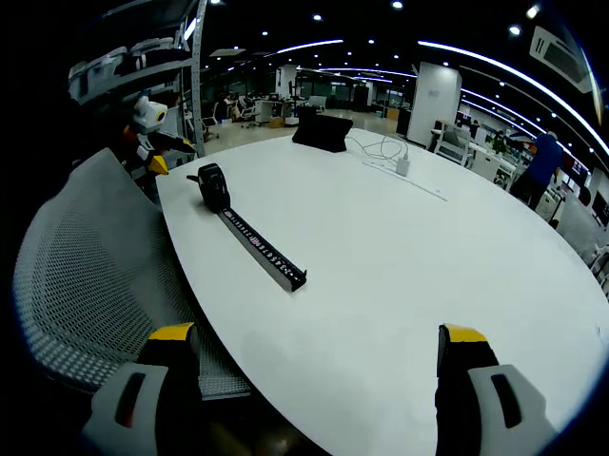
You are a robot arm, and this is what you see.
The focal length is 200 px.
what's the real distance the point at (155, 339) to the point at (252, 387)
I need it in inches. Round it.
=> 5in
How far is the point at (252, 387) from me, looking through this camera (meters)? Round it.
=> 0.15m
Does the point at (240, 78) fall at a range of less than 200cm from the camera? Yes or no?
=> no
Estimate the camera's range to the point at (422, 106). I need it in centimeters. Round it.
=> 377cm
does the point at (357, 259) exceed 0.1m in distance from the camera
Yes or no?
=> yes
